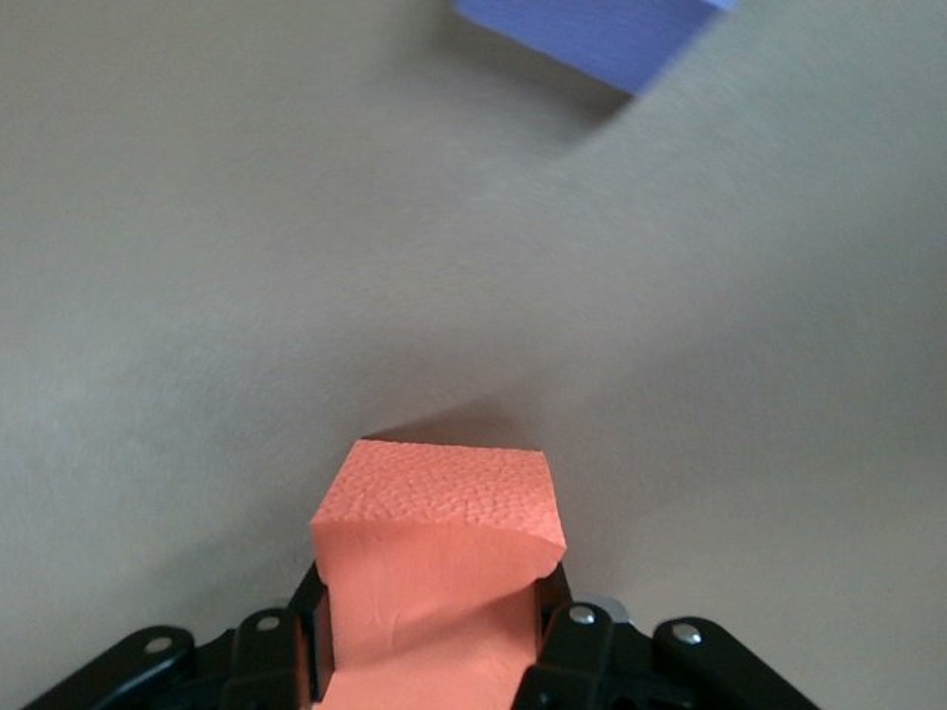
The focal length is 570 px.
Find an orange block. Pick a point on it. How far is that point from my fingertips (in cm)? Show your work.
Where the fingertips would meet: at (439, 565), depth ≈ 16.4 cm
Orange block: at (435, 539), depth ≈ 12.5 cm
Forward = object depth - fingertip depth = 12.5 - 16.4 = -3.9 cm
Right of the fingertips ≈ 0.2 cm
Down from the fingertips ≈ -2.0 cm
Total distance = √(forward² + right² + down²) = √((-3.9)² + 0.2² + (-2.0)²) = 4.4 cm
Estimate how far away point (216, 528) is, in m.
0.191
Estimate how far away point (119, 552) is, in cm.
19.2
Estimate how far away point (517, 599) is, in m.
0.129
